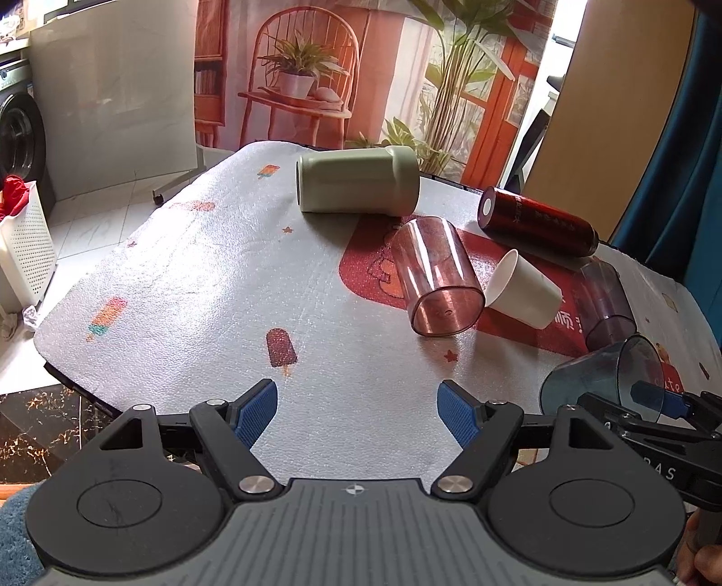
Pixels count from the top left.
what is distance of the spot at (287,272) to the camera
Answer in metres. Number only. 0.317
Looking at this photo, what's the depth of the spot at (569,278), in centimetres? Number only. 40.4
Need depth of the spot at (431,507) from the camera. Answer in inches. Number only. 2.1
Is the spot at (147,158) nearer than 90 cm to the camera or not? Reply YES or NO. NO
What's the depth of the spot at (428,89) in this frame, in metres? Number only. 0.785
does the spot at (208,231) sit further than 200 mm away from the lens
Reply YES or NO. YES
